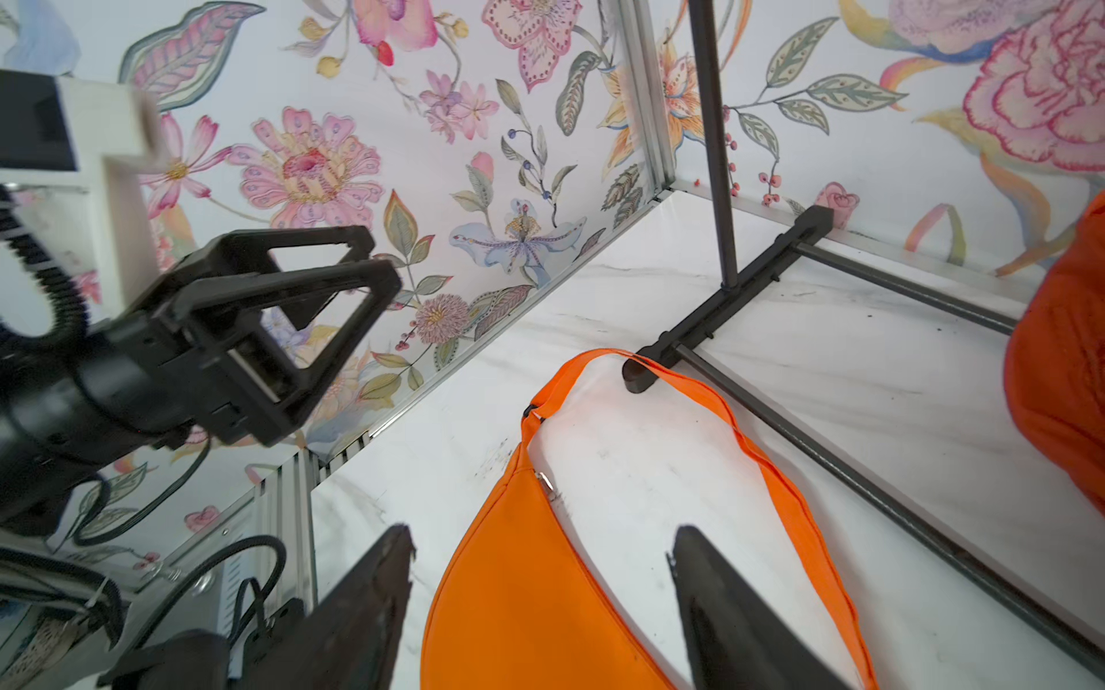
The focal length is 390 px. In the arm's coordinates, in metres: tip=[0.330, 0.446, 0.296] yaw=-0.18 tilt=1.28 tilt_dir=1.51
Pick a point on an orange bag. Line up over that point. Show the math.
Orange bag: pixel (524, 624)
Going straight down, the gripper lands at: (684, 684)
Offset right in the picture: about -0.115 m
Offset up in the picture: about 0.035 m
Picture right, in the arm's axes = (cos(yaw), sin(yaw)) = (cos(-0.18), sin(-0.18)) = (0.984, -0.179)
Picture up, in the arm's axes = (-sin(yaw), cos(yaw)) = (0.179, 0.984)
Move = offset right * picture right + offset up * picture up = -0.115 * (0.984, -0.179) + 0.035 * (0.179, 0.984) = (-0.107, 0.055) m
Goal = tip + move = (0.330, 0.446) + (-0.107, 0.055) = (0.223, 0.501) m
Distance to move = sqrt((-0.107)^2 + 0.055^2) = 0.120 m
Lined up to begin with (within 0.02 m)? 0.120 >= 0.02, so no
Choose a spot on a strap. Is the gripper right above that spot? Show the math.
Strap: pixel (792, 509)
Going straight down, the gripper lands at: (684, 684)
Offset right in the picture: about 0.105 m
Offset up in the picture: about 0.091 m
Picture right, in the arm's axes = (cos(yaw), sin(yaw)) = (cos(-0.18), sin(-0.18)) = (0.984, -0.179)
Picture up, in the arm's axes = (-sin(yaw), cos(yaw)) = (0.179, 0.984)
Move = offset right * picture right + offset up * picture up = 0.105 * (0.984, -0.179) + 0.091 * (0.179, 0.984) = (0.120, 0.071) m
Goal = tip + move = (0.330, 0.446) + (0.120, 0.071) = (0.450, 0.517) m
Distance to move = sqrt(0.120^2 + 0.071^2) = 0.139 m
Lined up (within 0.02 m)? 0.139 >= 0.02, so no
